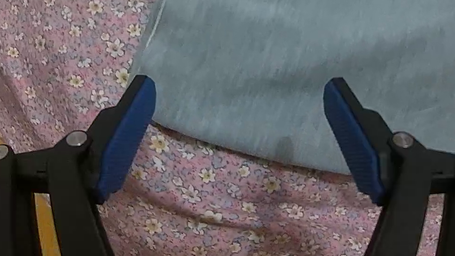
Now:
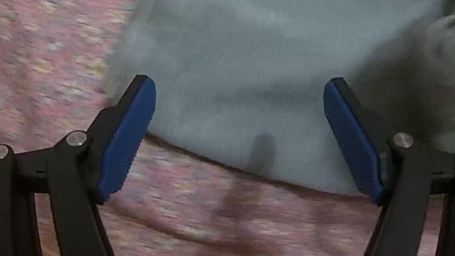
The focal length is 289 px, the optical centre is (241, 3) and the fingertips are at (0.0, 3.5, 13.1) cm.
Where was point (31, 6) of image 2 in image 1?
[61, 33]
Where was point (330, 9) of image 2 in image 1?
out of view
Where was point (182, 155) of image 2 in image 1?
[200, 146]
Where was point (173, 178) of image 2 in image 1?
[194, 168]
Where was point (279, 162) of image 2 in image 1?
[296, 148]
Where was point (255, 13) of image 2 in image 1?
[257, 8]
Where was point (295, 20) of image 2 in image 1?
[298, 9]
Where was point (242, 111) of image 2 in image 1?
[253, 101]
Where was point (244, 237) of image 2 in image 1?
[266, 221]
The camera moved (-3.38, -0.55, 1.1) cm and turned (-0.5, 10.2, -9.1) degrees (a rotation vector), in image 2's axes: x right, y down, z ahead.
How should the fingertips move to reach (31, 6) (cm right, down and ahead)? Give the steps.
Match in image 1: (61, 33)
Lens distortion: too large to triangulate
Depth by eye ~ 14.4 cm
Right of the camera ~ -12.9 cm
Down from the camera ~ 0.2 cm
Offset = (right, down, depth) - fingertips = (-12.9, 0.2, 14.4) - (0.0, 3.5, 13.1) = (-12.9, -3.3, 1.3) cm
If I closed now, would that point be between the fingertips? no
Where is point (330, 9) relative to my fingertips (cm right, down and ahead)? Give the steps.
Match in image 1: out of view, so can't triangulate
Depth by eye ~ 21.3 cm
Right of the camera ~ 6.8 cm
Down from the camera ~ 0.4 cm
Offset = (right, down, depth) - fingertips = (6.8, 0.4, 21.3) - (0.0, 3.5, 13.1) = (6.8, -3.1, 8.2) cm
If I closed now, would that point be between the fingertips? no
